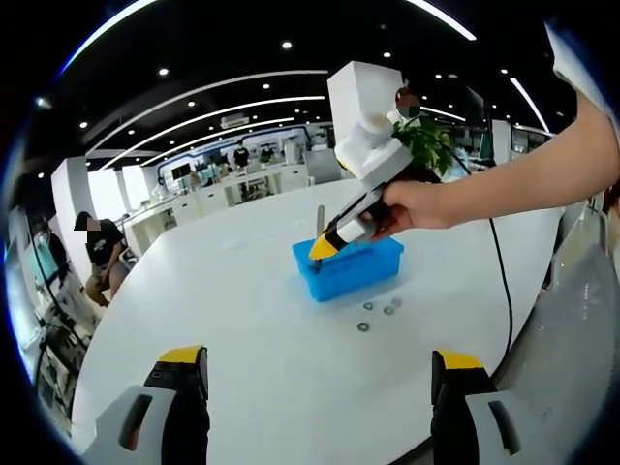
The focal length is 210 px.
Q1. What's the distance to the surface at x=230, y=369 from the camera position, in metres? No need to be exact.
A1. Estimated at 0.22 m.

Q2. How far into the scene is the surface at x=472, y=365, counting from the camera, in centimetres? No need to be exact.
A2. Depth: 7 cm.

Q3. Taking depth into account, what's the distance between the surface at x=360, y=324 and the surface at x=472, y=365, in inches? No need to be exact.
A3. Approximately 8 in.

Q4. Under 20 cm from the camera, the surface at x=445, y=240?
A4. nope

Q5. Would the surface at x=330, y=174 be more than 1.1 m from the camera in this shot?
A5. yep

